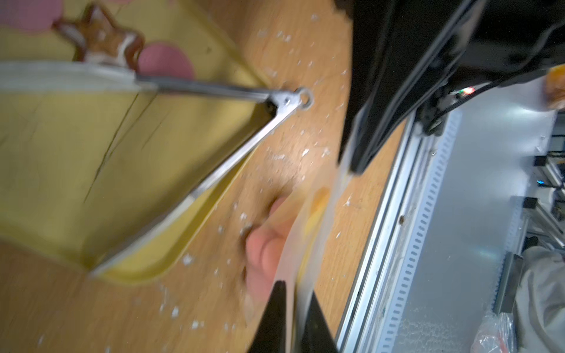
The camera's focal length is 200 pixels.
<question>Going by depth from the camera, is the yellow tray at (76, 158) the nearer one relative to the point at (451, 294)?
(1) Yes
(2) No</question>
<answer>1</answer>
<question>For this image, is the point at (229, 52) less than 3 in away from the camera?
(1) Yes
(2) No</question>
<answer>2</answer>
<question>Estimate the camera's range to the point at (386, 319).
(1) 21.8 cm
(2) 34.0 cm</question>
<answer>2</answer>
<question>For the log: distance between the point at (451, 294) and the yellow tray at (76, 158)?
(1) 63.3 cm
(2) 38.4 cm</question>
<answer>1</answer>
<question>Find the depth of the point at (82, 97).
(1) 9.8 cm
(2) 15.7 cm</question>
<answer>2</answer>
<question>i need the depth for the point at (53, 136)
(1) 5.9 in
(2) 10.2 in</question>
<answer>1</answer>
